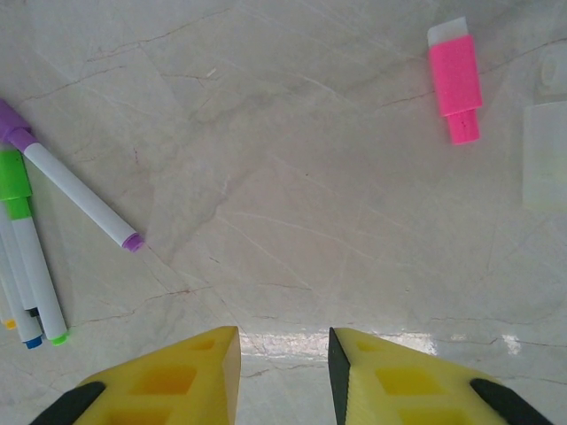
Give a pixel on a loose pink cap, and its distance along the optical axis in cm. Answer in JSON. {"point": [454, 79], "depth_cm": 11.7}
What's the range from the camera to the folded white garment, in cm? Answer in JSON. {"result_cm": null}
